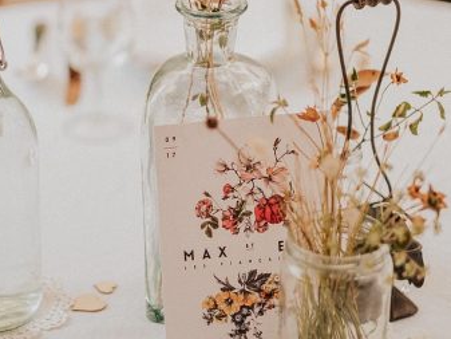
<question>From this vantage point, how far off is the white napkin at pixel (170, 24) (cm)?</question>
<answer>Its depth is about 194 centimeters.</answer>
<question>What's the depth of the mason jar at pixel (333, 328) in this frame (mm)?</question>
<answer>Roughly 1329 millimeters from the viewpoint.</answer>
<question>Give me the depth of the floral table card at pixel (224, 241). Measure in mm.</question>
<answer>Roughly 1398 millimeters.</answer>
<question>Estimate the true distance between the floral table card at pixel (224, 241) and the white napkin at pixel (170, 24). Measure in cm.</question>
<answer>Somewhere around 58 centimeters.</answer>
